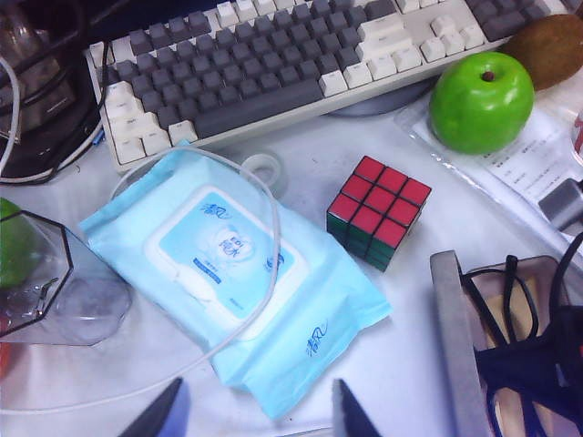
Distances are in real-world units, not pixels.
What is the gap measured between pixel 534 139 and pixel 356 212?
0.189 m

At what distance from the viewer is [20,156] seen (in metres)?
0.378

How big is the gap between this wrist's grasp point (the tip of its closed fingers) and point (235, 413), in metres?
0.239

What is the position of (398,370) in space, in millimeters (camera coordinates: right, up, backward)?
(74, -113, -309)

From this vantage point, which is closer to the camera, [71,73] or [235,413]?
[235,413]

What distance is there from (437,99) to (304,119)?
0.116m

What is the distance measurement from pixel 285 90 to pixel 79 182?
21.4 cm

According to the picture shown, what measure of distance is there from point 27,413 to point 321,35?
400mm

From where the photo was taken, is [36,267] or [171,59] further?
[171,59]

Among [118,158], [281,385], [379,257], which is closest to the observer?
[281,385]

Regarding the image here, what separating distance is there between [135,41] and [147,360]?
287 millimetres

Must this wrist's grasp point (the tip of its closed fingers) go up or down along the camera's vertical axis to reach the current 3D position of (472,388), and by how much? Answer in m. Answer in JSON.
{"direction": "down", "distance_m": 0.072}

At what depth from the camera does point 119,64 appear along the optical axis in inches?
15.10

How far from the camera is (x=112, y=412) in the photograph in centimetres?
31.3

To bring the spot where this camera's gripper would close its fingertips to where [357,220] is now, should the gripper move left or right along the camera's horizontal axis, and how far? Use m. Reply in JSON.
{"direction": "right", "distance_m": 0.051}

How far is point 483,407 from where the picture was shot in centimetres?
26.5

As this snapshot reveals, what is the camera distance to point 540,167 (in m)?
0.355

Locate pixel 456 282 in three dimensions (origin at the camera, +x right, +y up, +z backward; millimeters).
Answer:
(113, -45, -297)

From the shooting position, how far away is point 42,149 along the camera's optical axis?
1.252 ft

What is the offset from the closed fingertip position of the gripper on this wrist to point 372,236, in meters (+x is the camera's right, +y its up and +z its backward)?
(0.061, 0.026, -0.198)

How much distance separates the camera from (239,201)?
0.328 meters

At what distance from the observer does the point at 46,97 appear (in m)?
0.368

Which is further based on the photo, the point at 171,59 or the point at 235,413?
the point at 171,59

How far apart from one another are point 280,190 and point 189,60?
0.491 ft

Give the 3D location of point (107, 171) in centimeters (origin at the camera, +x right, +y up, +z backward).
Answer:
(-18.3, 4.6, -39.8)

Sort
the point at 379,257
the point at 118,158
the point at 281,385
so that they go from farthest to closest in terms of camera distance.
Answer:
the point at 118,158, the point at 379,257, the point at 281,385

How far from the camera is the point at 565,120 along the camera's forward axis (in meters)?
0.370
